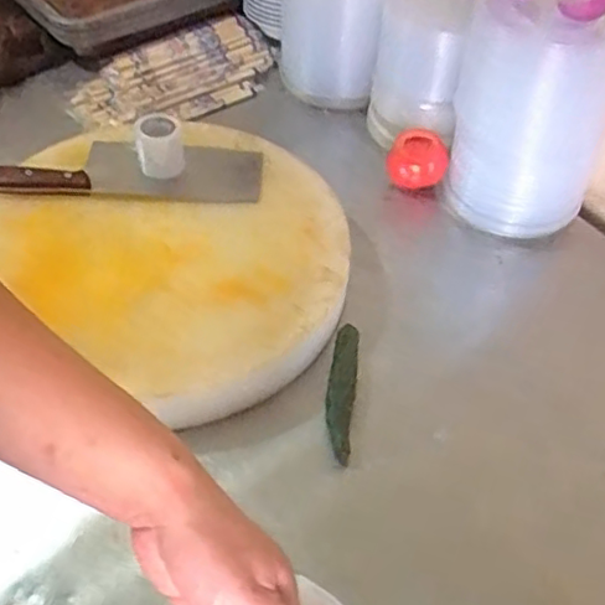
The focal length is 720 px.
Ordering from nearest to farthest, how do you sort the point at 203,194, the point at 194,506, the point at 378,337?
the point at 194,506 < the point at 378,337 < the point at 203,194

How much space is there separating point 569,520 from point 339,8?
66.4 cm

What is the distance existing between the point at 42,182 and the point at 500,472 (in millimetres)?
575

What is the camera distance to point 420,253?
0.844 meters

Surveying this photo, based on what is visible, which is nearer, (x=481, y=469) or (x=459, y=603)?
(x=459, y=603)

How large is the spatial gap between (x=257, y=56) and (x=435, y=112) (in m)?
0.312

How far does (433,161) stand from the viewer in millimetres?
889

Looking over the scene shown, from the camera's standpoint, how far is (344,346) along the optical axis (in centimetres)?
72.8

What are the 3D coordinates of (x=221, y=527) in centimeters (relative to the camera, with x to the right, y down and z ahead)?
(-4.5, 12.5, 39.0)

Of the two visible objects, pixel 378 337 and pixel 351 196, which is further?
pixel 351 196

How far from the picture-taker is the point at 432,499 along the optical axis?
65.7 centimetres

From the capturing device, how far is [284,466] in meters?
0.674

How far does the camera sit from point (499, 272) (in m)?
0.839

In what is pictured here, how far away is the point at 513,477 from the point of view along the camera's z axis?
66.2cm

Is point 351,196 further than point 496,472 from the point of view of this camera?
Yes

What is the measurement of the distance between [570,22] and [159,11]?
63.2 cm

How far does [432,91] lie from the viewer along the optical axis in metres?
0.872

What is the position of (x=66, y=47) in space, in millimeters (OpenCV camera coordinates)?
(-327, -351, 1050)

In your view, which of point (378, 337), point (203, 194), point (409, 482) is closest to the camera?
point (409, 482)

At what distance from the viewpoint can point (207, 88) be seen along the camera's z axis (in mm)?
1025

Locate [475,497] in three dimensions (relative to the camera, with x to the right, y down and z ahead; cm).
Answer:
(16.3, 18.4, 65.7)

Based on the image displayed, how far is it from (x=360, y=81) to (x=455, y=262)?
0.301 m

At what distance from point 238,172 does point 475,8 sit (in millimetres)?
316
